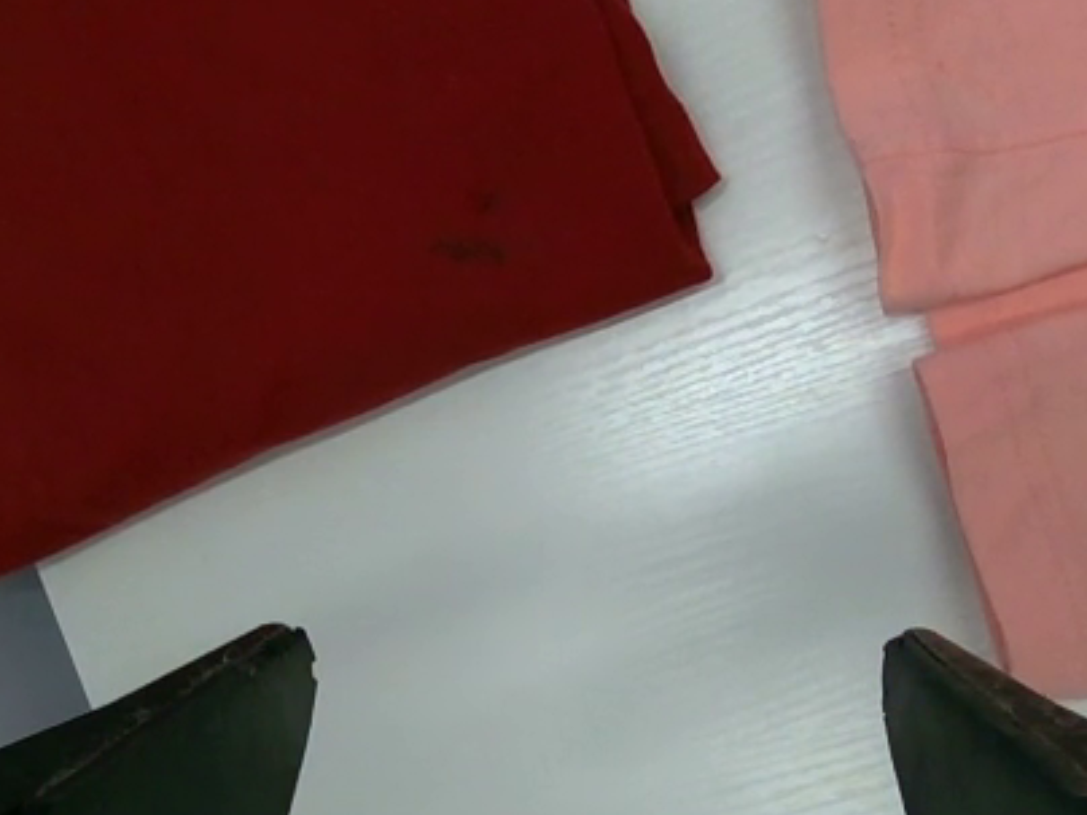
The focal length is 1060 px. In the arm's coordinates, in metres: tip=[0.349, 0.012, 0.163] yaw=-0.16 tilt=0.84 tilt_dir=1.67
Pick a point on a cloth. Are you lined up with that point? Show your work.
Cloth: at (160, 168)
Spot straight below the gripper: (758, 537)
Offset right in the picture ≈ -0.163 m
Offset up in the picture ≈ 0.104 m
Picture right, in the arm's axes = (cos(yaw), sin(yaw)) = (cos(-0.16), sin(-0.16)) = (0.987, -0.159)
Picture up, in the arm's axes = (-sin(yaw), cos(yaw)) = (0.159, 0.987)
Move = offset right * picture right + offset up * picture up = -0.163 * (0.987, -0.159) + 0.104 * (0.159, 0.987) = (-0.144, 0.129) m
Goal = tip + move = (0.349, 0.012) + (-0.144, 0.129) = (0.205, 0.141) m
Length of the move = sqrt((-0.144)^2 + 0.129^2) = 0.193 m
Lined up (within 0.02 m)? 0.193 >= 0.02, so no
